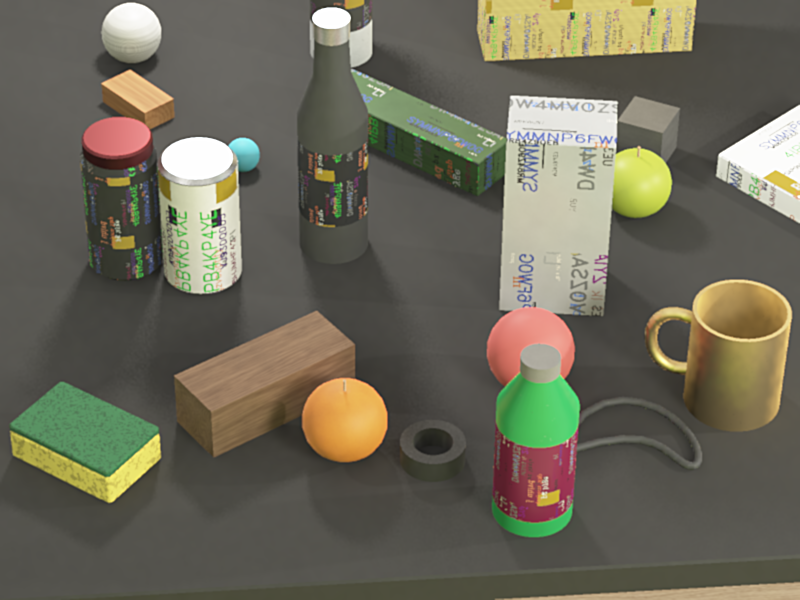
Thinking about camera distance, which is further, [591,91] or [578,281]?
[591,91]

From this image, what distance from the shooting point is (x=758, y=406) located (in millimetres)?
1972

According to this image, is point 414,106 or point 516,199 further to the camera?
point 414,106

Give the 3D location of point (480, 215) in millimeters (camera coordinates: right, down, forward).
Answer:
(71, -75, 2205)

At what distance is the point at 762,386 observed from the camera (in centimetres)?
196.0

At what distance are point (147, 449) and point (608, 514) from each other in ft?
1.181

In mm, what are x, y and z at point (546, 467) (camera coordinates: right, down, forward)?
(109, 124, 1845)

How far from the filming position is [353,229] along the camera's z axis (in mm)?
2133

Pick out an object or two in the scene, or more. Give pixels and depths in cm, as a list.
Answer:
- jar (121,198): 206.6 cm
- box (557,204): 202.6 cm

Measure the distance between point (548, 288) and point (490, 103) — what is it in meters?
0.317

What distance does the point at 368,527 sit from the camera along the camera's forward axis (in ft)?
6.219

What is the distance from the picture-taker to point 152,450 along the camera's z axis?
1936 millimetres

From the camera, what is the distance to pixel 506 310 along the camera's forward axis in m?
2.101

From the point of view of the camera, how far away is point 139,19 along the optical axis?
235.5 cm

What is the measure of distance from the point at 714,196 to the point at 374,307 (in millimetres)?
344

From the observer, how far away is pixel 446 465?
6.324ft

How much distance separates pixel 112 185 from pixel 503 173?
383 mm
